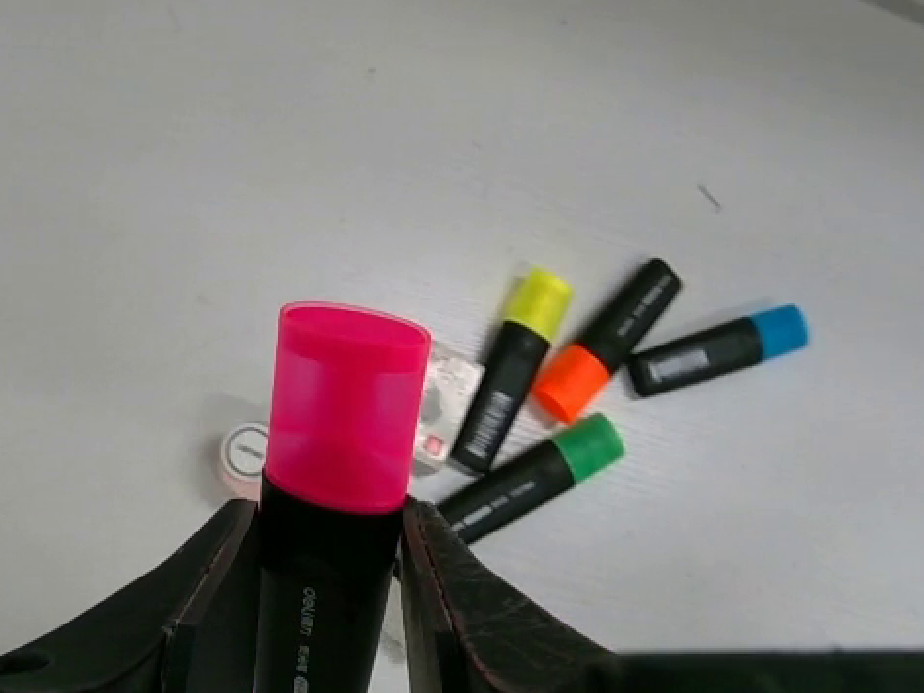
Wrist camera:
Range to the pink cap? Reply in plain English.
12.2 centimeters, roughly.

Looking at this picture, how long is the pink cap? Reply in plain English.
Somewhere around 3.5 centimeters.

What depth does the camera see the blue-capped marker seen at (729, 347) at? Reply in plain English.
Roughly 40.0 centimeters.

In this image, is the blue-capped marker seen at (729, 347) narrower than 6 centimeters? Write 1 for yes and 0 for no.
1

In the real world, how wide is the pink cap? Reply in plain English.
That'd be about 2.5 centimeters.

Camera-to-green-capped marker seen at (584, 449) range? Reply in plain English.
Looks like 37.2 centimeters.

